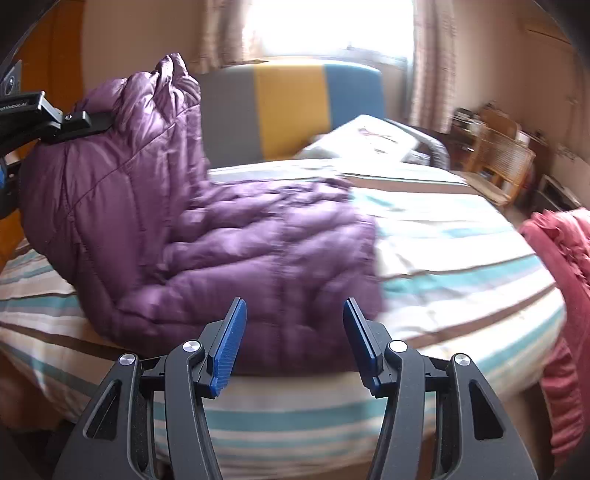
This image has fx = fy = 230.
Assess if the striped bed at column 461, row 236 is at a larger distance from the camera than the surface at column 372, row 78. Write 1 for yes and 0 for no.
0
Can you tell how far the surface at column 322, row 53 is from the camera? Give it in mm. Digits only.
1099
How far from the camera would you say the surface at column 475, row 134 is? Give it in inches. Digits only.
45
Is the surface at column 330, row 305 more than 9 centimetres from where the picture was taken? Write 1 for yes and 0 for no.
1
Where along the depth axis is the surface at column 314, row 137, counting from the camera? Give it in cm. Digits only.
111
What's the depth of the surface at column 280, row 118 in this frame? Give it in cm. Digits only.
106
